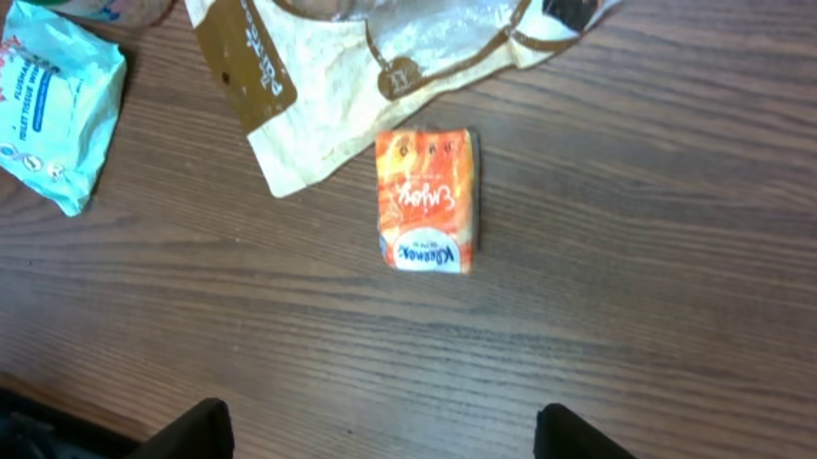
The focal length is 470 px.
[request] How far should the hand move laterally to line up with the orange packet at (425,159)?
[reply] Right: 0.6in.
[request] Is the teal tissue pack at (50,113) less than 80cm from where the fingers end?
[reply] Yes.
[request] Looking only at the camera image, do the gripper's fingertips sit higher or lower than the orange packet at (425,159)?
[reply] Lower.
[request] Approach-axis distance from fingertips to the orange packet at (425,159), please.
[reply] 6.5in.
